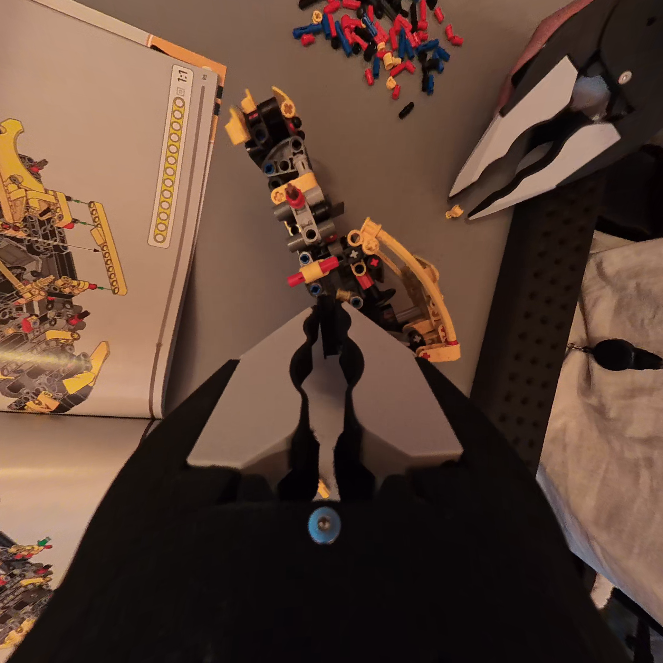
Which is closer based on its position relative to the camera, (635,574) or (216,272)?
(216,272)

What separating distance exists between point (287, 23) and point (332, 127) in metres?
0.079

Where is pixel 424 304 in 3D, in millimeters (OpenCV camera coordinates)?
(52, -15, 155)

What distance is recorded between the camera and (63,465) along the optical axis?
0.534 ft

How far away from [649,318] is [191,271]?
41.0cm

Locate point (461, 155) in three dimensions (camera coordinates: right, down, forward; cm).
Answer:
(12.6, -17.2, 27.1)

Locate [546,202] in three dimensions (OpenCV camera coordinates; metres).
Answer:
(0.217, -0.130, 0.281)

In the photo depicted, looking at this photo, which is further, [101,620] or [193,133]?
[193,133]

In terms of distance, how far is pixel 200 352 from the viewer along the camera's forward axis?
8.42 inches

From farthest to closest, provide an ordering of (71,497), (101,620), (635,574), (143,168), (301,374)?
1. (635,574)
2. (143,168)
3. (71,497)
4. (301,374)
5. (101,620)

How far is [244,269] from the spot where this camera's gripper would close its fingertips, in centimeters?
10.1

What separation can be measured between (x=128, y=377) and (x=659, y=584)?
1.410ft

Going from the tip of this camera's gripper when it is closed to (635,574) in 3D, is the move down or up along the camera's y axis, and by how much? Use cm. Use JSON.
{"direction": "down", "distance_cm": 22.0}

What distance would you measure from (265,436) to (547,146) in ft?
1.176

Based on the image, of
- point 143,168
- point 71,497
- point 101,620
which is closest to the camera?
point 101,620

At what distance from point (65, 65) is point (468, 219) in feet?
1.079

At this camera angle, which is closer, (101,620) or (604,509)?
(101,620)

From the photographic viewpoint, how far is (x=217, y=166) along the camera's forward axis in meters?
0.209

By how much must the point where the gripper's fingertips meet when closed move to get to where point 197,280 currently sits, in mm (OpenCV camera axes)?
(-101, -24, 58)

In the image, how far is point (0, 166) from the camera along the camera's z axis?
0.560ft

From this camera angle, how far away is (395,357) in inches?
3.79

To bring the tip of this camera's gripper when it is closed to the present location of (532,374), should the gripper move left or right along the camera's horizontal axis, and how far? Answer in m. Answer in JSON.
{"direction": "right", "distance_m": 0.208}

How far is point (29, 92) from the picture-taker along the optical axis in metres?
0.174

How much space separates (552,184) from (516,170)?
8.4 cm

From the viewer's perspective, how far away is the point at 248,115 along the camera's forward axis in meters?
0.128

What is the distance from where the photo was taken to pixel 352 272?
142 millimetres

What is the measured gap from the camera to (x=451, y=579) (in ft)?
0.142
